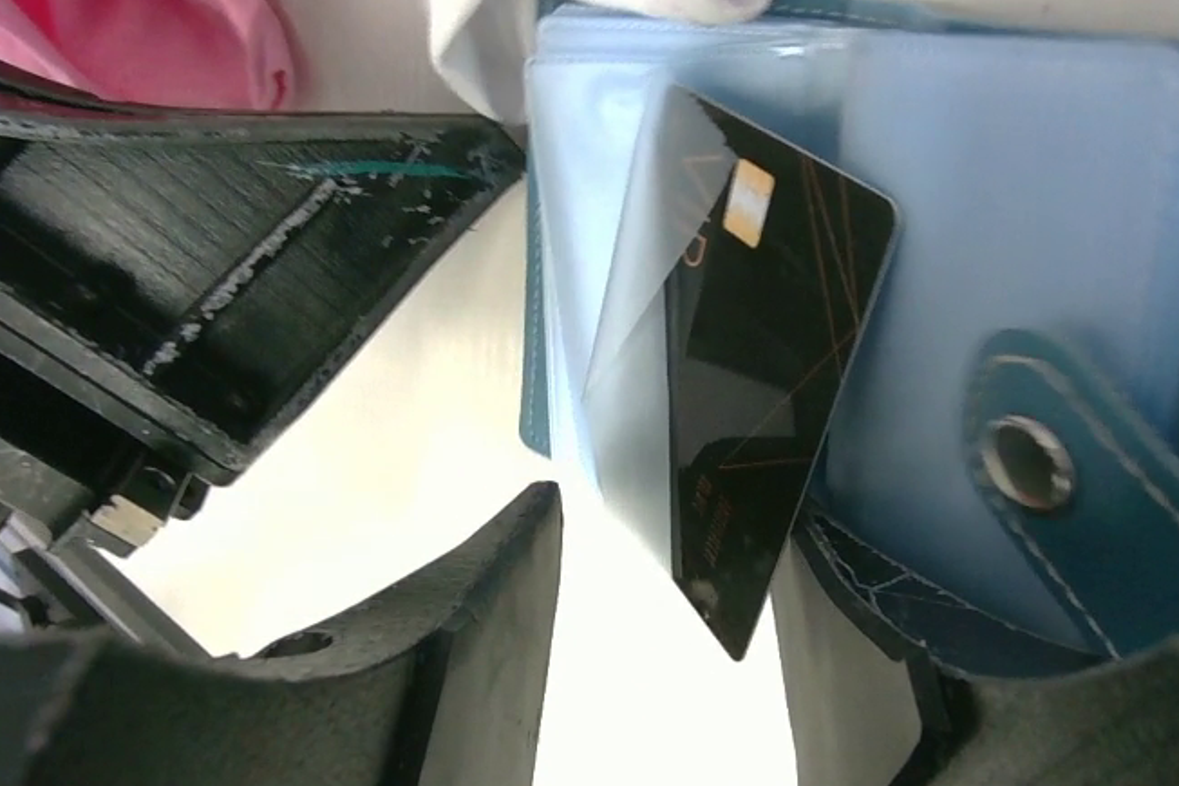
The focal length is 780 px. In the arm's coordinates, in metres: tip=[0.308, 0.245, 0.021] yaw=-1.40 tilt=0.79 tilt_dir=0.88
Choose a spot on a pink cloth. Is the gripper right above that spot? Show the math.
Pink cloth: at (165, 38)
Going straight down, the gripper lands at: (662, 495)
Offset right in the image ≈ -0.159 m
Offset up in the image ≈ 0.090 m
Image right, in the arm's axes = (cos(yaw), sin(yaw)) = (cos(-1.40), sin(-1.40)) = (0.170, -0.985)
Image up, in the arm's axes = (-sin(yaw), cos(yaw)) = (0.985, 0.170)
Move = offset right × image right + offset up × image up = -0.159 × (0.170, -0.985) + 0.090 × (0.985, 0.170) = (0.062, 0.172) m
New position = tip + move = (0.308, 0.245) + (0.062, 0.172) = (0.370, 0.417) m
Distance to move = √(0.062² + 0.172²) = 0.183 m
Lined up (within 0.02 m)? 0.183 ≥ 0.02, so no
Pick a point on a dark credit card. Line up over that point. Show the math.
Dark credit card: at (783, 261)
Going straight down, the gripper lands at: (662, 495)
Offset right in the image ≈ 0.029 m
Offset up in the image ≈ 0.048 m
Image right, in the arm's axes = (cos(yaw), sin(yaw)) = (cos(-1.40), sin(-1.40)) = (0.170, -0.985)
Image up, in the arm's axes = (-sin(yaw), cos(yaw)) = (0.985, 0.170)
Move = offset right × image right + offset up × image up = 0.029 × (0.170, -0.985) + 0.048 × (0.985, 0.170) = (0.052, -0.020) m
New position = tip + move = (0.308, 0.245) + (0.052, -0.020) = (0.360, 0.225) m
Distance to move = √(0.052² + (-0.020)²) = 0.056 m
Lined up to begin with (within 0.02 m)? 0.056 ≥ 0.02, so no
